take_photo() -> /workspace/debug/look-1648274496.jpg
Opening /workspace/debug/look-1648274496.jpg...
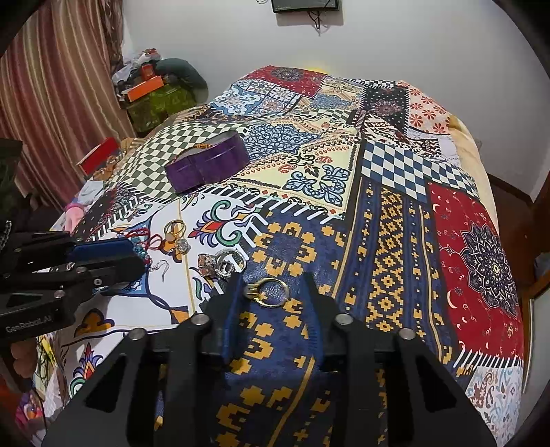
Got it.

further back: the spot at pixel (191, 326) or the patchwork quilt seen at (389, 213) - the patchwork quilt seen at (389, 213)
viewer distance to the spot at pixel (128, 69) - 1123 mm
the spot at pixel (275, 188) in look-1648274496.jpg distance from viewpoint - 177 mm
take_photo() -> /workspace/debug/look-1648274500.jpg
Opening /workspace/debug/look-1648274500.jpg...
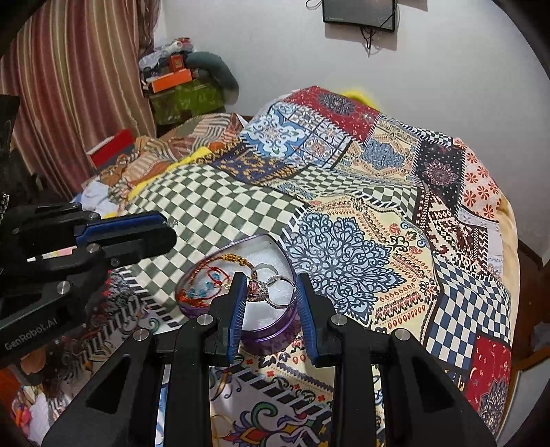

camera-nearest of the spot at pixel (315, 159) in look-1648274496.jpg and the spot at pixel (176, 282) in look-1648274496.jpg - the spot at pixel (176, 282) in look-1648274496.jpg
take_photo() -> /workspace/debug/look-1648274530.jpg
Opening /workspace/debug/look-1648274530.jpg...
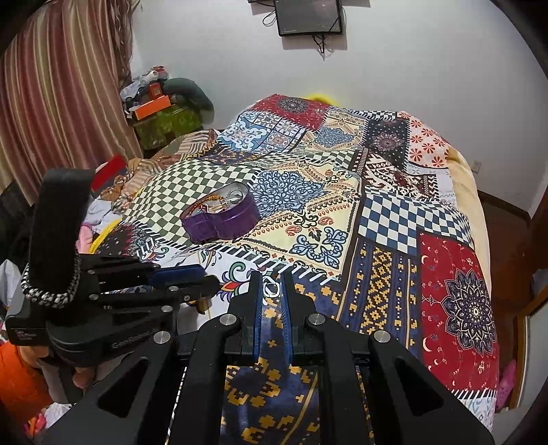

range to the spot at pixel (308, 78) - 1118 mm
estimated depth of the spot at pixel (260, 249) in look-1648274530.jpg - 209 mm
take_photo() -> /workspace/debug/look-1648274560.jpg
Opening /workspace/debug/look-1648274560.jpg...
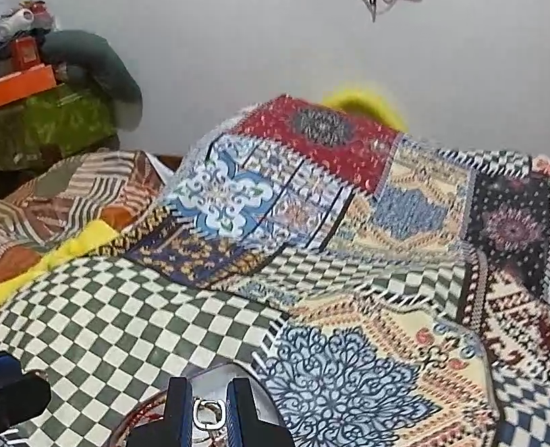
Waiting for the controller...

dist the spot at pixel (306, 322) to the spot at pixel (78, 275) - 207 mm
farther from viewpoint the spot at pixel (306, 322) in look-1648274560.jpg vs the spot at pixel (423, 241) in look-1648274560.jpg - the spot at pixel (423, 241) in look-1648274560.jpg
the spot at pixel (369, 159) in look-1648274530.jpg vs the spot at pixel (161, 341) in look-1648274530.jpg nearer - the spot at pixel (161, 341) in look-1648274530.jpg
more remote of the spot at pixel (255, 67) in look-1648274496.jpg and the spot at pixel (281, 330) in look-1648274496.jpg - the spot at pixel (255, 67) in look-1648274496.jpg
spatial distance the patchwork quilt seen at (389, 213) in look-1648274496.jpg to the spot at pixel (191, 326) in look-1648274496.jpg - 174 mm
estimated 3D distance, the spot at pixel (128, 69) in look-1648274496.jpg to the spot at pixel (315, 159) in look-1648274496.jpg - 2019 mm
